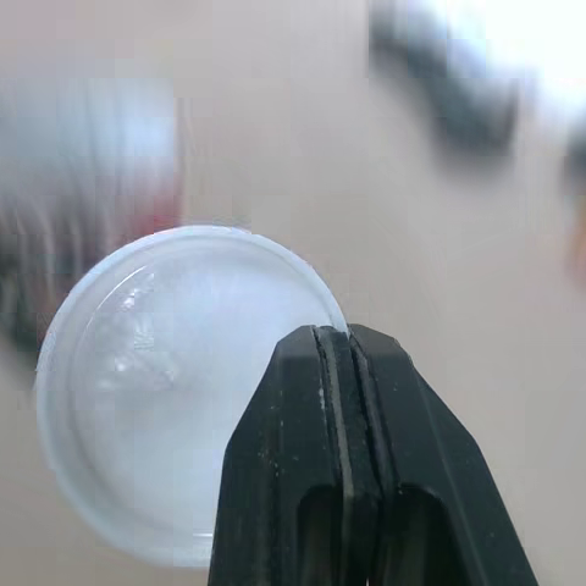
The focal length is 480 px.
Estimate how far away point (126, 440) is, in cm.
10.4
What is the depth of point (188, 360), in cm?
11.1
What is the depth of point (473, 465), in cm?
6.1
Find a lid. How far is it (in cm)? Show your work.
Position in the image: (161, 341)
Edge pixels: (85, 518), (252, 234)
Span in pixels = √((252 - 85)² + (518 - 234)²) = 329 px
True span ≈ 6.9 cm
Depth = focal length × true span / span in pixels = 480 × 6.9 / 329 = 10.1 cm
